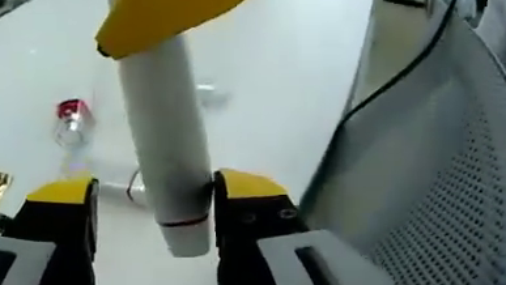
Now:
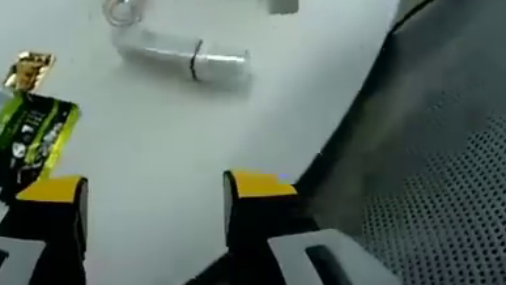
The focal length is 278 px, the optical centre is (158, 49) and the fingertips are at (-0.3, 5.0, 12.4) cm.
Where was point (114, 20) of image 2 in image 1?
[63, 143]
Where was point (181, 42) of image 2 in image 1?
[120, 169]
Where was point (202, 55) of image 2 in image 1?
[136, 186]
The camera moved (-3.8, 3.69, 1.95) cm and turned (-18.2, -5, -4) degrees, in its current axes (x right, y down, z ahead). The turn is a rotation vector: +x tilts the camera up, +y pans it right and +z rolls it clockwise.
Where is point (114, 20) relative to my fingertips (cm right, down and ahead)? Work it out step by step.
In image 1: (63, 143)
Lens distortion: too large to triangulate
Depth ≈ 30.8 cm
Right of the camera = (x − centre x) × depth / focal length = (114 − 158) × 30.8 / 278 = -4.9 cm
Down from the camera = (y − centre y) × depth / focal length = (20 − 49) × 30.8 / 278 = -3.2 cm
Offset = (right, down, depth) − fingertips = (-4.9, -3.2, 30.8) − (-0.3, 5.0, 12.4) = (-4.6, -8.2, 18.4) cm
Would closing now pinch that exact spot? no
